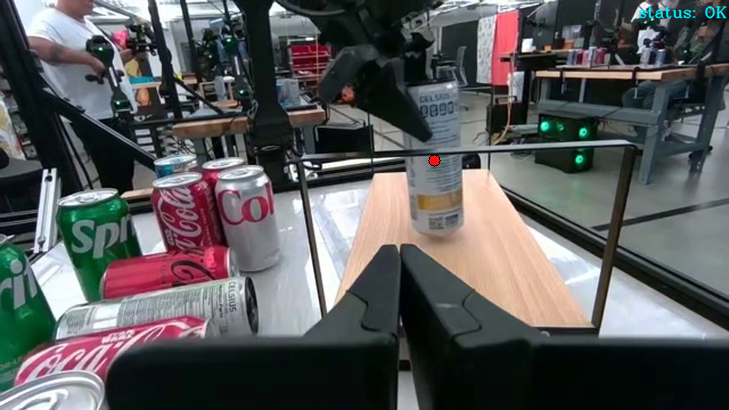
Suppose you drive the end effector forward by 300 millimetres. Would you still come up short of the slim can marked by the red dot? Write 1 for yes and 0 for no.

0

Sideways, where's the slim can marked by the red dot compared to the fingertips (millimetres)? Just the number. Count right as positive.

59

